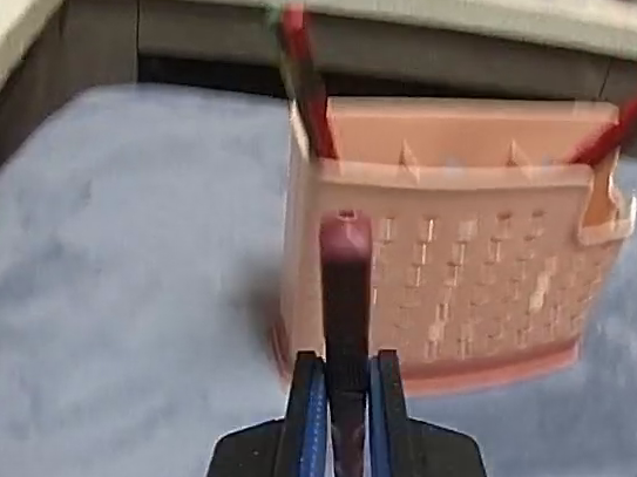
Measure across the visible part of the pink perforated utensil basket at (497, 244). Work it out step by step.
True size ≈ 16.2 cm
Edges: (454, 389), (460, 103)
Size in the image = √((460 - 454)² + (389 - 103)²) = 286 px
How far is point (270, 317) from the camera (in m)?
0.43
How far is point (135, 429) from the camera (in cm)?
34.5
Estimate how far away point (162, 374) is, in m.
0.38
